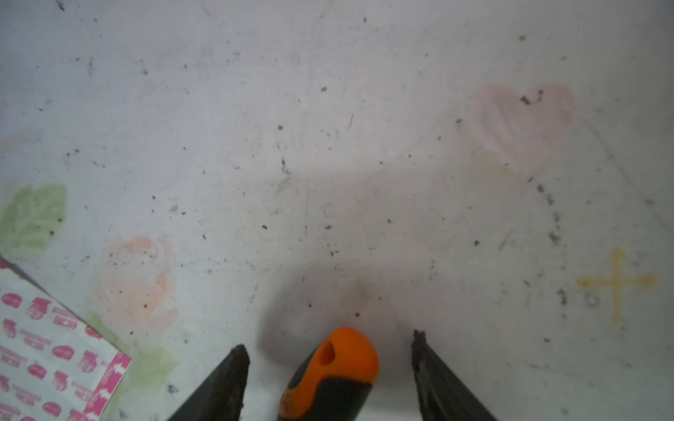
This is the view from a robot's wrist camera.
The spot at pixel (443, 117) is 0 millimetres above the table.
